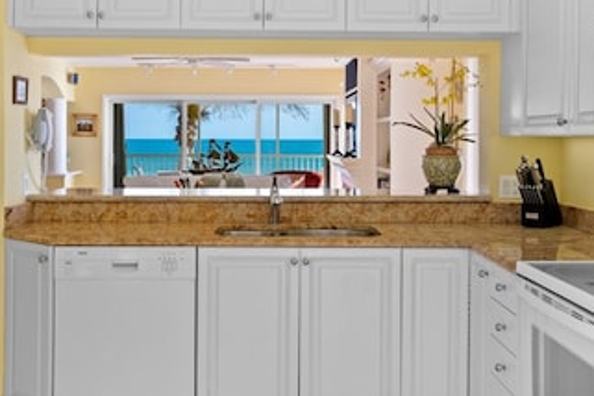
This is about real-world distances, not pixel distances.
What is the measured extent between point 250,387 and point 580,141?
1916mm

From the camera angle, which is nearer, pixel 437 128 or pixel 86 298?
pixel 86 298

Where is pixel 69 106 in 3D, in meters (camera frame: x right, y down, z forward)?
(-3.11, -1.25, 9.44)

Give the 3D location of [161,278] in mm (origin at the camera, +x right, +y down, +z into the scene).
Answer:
(-575, 337, 3014)

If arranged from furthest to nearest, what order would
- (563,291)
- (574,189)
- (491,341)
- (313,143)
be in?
(313,143) > (574,189) > (491,341) > (563,291)

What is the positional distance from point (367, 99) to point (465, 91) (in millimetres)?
2658

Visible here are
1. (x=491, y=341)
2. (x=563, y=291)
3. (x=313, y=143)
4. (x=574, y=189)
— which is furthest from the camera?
(x=313, y=143)

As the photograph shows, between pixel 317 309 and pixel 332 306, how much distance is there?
0.21 ft

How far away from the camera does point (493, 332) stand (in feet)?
9.38

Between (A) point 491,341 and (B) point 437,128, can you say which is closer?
(A) point 491,341

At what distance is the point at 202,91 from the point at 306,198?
20.9 ft

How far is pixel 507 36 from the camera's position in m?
3.37

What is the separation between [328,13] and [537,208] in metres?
1.35

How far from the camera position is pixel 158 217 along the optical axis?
3.59m

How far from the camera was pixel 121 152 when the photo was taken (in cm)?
1007

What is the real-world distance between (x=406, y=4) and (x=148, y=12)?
1.20 meters

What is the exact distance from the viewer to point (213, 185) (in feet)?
14.8

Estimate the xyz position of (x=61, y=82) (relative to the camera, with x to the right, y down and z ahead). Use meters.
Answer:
(-2.91, -1.44, 8.55)

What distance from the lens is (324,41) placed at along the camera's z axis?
3.55m

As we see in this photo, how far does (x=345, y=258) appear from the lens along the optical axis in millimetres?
3044

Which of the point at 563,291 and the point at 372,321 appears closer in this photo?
the point at 563,291

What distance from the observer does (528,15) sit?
3.15 meters

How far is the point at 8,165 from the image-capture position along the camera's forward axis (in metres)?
3.27
